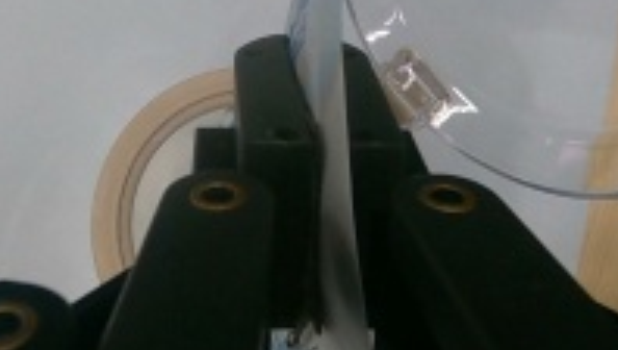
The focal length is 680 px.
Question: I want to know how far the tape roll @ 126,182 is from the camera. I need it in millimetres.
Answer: about 164 millimetres

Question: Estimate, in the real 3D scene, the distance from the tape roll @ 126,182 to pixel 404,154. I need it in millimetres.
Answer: about 93 millimetres

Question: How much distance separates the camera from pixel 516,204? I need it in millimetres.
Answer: about 291 millimetres

